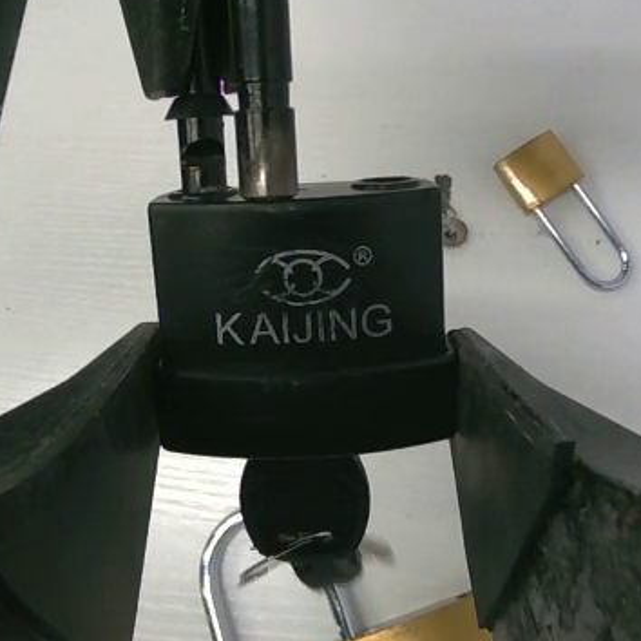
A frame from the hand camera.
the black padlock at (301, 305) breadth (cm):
5.1
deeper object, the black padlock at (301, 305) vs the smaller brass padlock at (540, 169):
smaller brass padlock
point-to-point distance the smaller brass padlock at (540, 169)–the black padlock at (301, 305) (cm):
21.5
